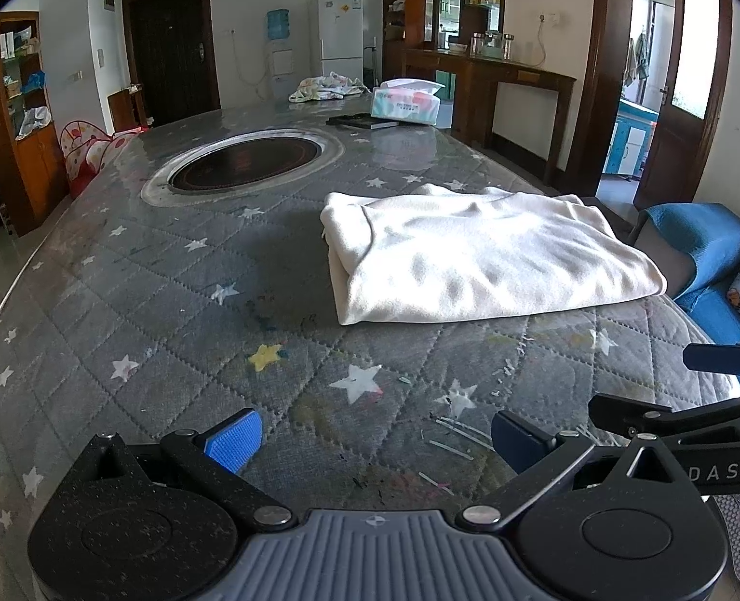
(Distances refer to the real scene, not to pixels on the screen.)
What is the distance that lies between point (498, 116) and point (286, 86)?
257.5 cm

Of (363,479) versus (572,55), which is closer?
(363,479)

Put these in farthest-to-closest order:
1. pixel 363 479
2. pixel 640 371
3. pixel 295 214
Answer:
pixel 295 214 > pixel 640 371 > pixel 363 479

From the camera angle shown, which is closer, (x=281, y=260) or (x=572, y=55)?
(x=281, y=260)

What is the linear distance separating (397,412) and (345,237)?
126 millimetres

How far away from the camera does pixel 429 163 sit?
17.63 inches

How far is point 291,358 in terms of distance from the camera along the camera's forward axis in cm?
20.6

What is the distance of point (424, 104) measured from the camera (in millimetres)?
568

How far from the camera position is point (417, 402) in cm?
18.3

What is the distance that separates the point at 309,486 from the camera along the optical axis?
0.486ft

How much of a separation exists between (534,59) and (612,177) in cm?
122.1

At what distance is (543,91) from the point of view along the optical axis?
6.017 feet

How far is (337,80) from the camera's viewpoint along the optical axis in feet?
3.003

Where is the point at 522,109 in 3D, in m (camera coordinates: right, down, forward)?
(1.047, -1.358, 2.083)

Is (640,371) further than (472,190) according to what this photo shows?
No

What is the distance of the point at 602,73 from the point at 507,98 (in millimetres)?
859

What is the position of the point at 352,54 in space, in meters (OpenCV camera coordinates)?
(-0.206, -2.756, 3.301)

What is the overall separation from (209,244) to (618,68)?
235.2 centimetres

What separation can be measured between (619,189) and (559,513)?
2.986m

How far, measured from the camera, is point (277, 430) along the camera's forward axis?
6.70 inches

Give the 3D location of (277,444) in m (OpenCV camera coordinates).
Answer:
(-0.047, 0.071, 0.164)

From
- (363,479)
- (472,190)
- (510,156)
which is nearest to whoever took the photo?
(363,479)

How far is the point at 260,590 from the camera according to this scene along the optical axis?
1.48 inches
